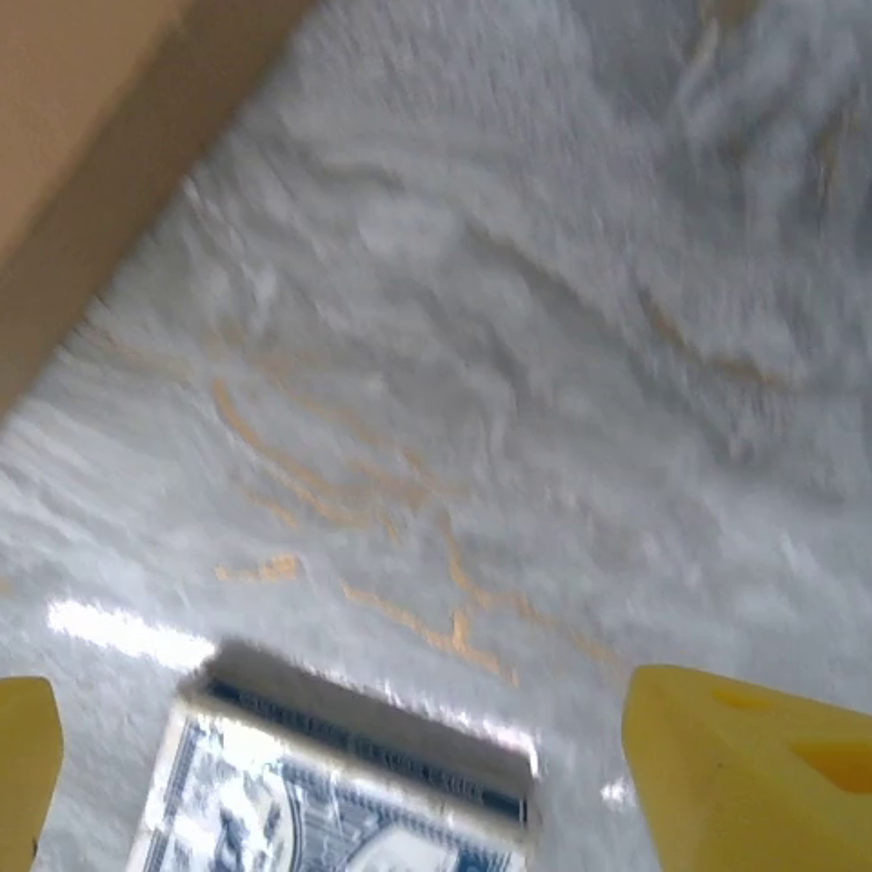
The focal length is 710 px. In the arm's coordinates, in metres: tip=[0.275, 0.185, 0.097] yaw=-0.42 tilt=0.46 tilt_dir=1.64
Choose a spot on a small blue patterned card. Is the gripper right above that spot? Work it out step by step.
Small blue patterned card: at (349, 791)
Going straight down, the gripper lands at: (414, 566)
Gap right in the picture ≈ -0.014 m
Gap up in the picture ≈ -0.051 m
Picture right, in the arm's axes = (cos(yaw), sin(yaw)) = (cos(-0.42), sin(-0.42)) = (0.913, -0.408)
Picture up, in the arm's axes = (-sin(yaw), cos(yaw)) = (0.408, 0.913)
Move = gap right · picture right + gap up · picture up = -0.014 · (0.913, -0.408) + (-0.051) · (0.408, 0.913) = (-0.034, -0.041) m
Target = tip + move = (0.275, 0.185) + (-0.034, -0.041) = (0.241, 0.144) m
Length of the move = √((-0.034)² + (-0.041)²) = 0.053 m
Lined up (within 0.02 m)? 0.053 ≥ 0.02, so no
